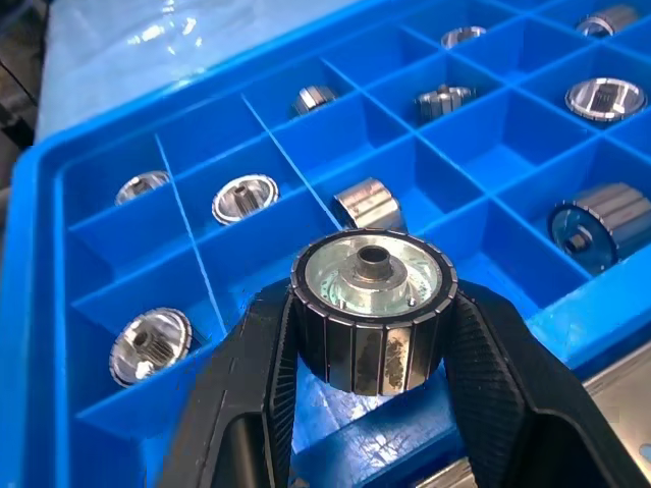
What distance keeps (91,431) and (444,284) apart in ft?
0.37

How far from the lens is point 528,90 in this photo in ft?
0.63

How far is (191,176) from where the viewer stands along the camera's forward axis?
188 mm

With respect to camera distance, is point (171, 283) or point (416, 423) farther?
point (171, 283)

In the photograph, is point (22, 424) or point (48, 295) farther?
point (48, 295)

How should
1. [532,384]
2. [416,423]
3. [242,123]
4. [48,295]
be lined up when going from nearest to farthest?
1. [532,384]
2. [416,423]
3. [48,295]
4. [242,123]

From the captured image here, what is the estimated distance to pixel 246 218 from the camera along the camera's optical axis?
0.536 feet

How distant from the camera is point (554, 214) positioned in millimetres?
154

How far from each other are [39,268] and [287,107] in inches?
6.06

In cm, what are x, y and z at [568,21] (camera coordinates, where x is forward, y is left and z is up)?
(21.8, -13.4, 12.2)

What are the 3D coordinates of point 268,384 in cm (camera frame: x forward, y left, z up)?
(6.3, 0.9, -2.2)

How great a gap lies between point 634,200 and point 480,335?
4.24 inches

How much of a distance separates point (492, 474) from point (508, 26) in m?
0.23

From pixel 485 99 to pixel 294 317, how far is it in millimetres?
150

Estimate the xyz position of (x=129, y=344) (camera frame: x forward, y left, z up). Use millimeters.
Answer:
(149, 74, -38)

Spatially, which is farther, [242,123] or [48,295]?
[242,123]

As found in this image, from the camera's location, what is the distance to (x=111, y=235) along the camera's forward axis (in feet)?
0.61

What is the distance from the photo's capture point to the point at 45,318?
13.0 cm

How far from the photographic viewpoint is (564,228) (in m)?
0.15

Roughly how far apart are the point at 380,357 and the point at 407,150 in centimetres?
12.5

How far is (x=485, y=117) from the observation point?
190 mm

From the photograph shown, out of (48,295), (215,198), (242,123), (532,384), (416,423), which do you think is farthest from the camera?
(242,123)

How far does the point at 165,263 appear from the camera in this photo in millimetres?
158
